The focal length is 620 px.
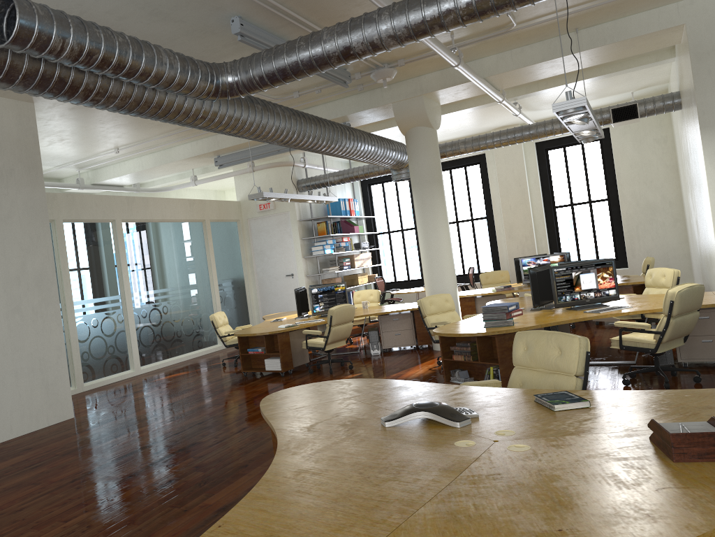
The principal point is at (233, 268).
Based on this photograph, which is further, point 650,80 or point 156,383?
point 650,80

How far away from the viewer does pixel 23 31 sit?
4.02 metres

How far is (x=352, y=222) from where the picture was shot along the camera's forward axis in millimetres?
16680

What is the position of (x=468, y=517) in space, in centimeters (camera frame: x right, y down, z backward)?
(83, 88, -220)

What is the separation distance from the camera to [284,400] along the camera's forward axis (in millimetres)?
4532

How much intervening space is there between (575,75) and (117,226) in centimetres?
877

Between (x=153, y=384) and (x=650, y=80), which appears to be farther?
(x=650, y=80)

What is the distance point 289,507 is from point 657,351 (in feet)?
18.0

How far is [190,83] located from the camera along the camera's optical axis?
5.51 metres

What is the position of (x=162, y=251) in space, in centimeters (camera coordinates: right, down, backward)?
(-151, -36, -1311)

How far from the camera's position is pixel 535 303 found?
25.5 feet

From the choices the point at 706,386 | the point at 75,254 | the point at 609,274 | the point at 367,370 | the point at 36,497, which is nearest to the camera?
the point at 36,497

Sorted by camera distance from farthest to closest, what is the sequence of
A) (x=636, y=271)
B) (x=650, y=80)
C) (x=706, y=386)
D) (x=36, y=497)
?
1. (x=636, y=271)
2. (x=650, y=80)
3. (x=706, y=386)
4. (x=36, y=497)

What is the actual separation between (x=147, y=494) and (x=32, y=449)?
2.59 m

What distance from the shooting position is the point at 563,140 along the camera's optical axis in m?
15.0

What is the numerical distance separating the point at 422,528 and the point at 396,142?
10.1 m

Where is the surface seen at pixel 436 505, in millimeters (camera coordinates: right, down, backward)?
(766, 895, -2344)

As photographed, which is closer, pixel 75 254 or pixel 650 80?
pixel 75 254

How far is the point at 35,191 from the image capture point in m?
8.57

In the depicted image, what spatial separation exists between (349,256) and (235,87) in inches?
425

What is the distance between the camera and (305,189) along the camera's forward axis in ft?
49.2

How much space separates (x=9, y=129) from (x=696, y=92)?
8962mm

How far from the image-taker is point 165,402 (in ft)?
29.2
